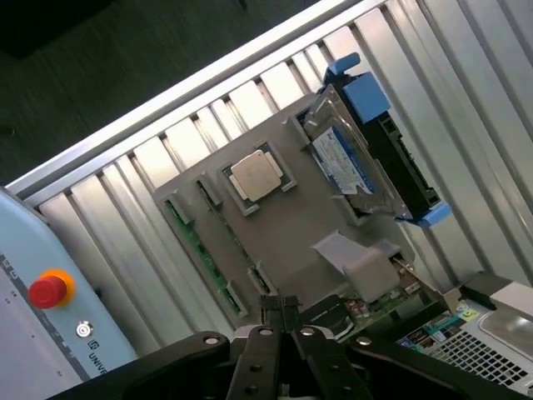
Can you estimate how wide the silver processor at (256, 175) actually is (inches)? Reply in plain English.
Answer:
The real-world width of the silver processor at (256, 175) is close to 1.9 inches.
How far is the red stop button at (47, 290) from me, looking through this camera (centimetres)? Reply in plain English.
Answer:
The distance from the camera to the red stop button at (47, 290) is 29.9 centimetres.
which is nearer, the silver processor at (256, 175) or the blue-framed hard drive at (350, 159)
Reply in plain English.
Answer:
Checking the silver processor at (256, 175) against the blue-framed hard drive at (350, 159), the one with less depth is the blue-framed hard drive.
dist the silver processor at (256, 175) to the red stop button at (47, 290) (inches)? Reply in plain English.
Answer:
The actual distance between the silver processor at (256, 175) and the red stop button at (47, 290) is close to 8.8 inches.
